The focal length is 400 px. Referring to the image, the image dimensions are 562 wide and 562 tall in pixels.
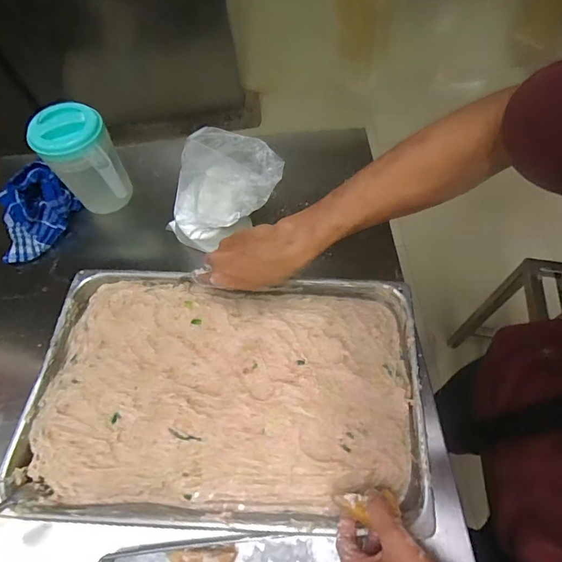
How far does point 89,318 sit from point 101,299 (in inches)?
1.32

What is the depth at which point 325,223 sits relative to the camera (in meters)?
0.44

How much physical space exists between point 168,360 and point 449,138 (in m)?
0.46

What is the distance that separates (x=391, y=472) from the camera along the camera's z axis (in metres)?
0.52

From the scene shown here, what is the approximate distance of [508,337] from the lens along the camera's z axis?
48.9cm

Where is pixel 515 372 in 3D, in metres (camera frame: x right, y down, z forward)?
(0.280, 0.107, 0.476)

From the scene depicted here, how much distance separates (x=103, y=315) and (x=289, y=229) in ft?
1.12

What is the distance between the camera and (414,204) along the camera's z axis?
0.42 m

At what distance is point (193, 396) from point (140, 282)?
0.22m

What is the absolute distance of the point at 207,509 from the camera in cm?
51.4

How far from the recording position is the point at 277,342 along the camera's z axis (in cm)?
57.3

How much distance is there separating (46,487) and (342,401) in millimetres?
380

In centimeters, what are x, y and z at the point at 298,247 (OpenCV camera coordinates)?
(2.1, -4.0, 45.8)

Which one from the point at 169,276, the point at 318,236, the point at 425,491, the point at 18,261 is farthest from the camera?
the point at 18,261

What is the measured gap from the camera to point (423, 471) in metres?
0.51

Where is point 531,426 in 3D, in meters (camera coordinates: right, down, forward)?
(0.278, 0.159, 0.448)

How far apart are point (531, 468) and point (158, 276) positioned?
560mm

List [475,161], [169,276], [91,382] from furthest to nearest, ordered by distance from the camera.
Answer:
[169,276], [91,382], [475,161]

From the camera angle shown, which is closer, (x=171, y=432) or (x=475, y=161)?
(x=475, y=161)

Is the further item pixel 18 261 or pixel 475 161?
pixel 18 261

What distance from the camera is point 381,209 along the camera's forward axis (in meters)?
0.42

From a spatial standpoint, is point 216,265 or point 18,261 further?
point 18,261

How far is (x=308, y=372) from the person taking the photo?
1.825 ft
